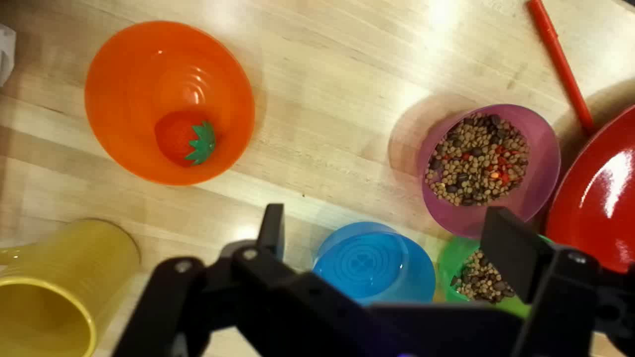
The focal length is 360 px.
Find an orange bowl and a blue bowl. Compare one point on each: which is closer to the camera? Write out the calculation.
Orange bowl: at (168, 104), depth ≈ 30.6 cm
Blue bowl: at (362, 263), depth ≈ 37.2 cm
Depths: 30.6 < 37.2
Closer: orange bowl
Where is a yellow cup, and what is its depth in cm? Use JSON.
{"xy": [95, 266], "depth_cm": 28.3}
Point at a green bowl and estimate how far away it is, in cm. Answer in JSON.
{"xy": [454, 263], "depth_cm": 34.6}
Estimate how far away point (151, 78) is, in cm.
29.6
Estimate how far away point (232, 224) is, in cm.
35.2
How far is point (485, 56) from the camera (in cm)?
31.8
